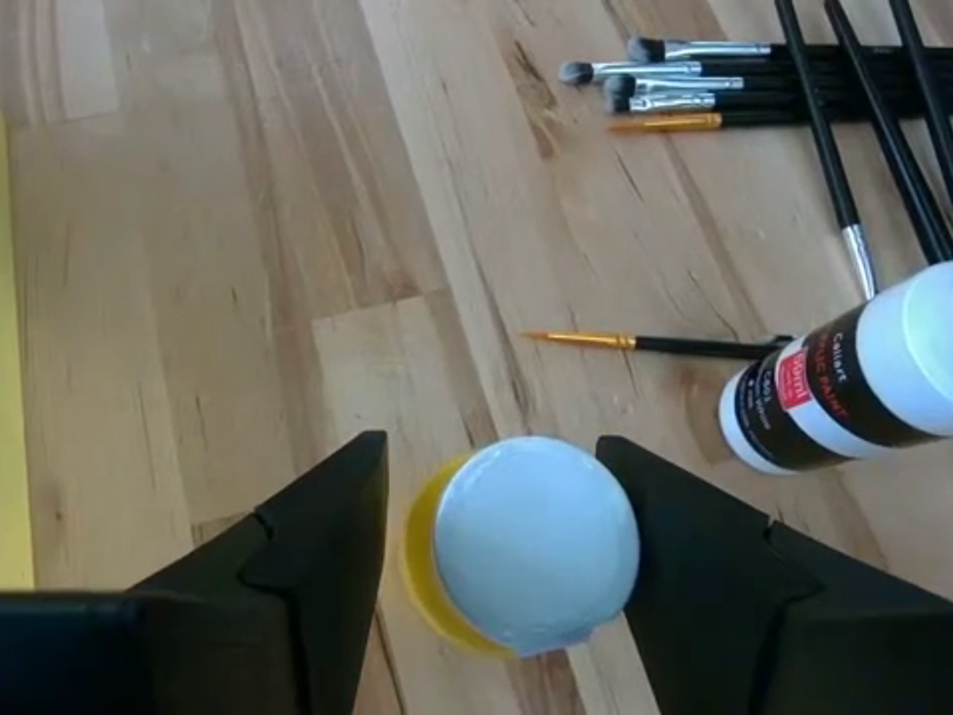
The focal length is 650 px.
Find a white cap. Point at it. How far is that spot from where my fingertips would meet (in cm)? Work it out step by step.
Where the fingertips would meet: at (500, 476), depth ≈ 11.0 cm
White cap: at (537, 535), depth ≈ 8.2 cm
Forward = object depth - fingertip depth = 8.2 - 11.0 = -2.8 cm
Right of the fingertips ≈ 0.2 cm
Down from the fingertips ≈ 0.3 cm
Distance = √(forward² + right² + down²) = √((-2.8)² + 0.2² + 0.3²) = 2.8 cm
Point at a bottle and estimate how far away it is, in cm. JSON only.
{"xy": [942, 364], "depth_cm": 11.9}
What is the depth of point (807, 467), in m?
0.175
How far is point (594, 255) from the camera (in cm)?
20.8
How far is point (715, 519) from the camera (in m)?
0.074
